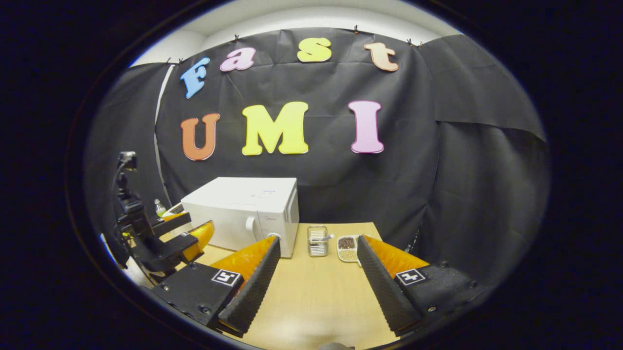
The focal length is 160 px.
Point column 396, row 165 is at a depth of 29.4 inches.
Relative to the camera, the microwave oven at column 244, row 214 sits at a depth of 17.0 inches.
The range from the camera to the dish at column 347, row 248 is 21.2 inches.
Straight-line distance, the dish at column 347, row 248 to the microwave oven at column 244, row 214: 15.9 inches.
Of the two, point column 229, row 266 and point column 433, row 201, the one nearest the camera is point column 229, row 266.
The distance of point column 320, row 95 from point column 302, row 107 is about 4.7 inches.
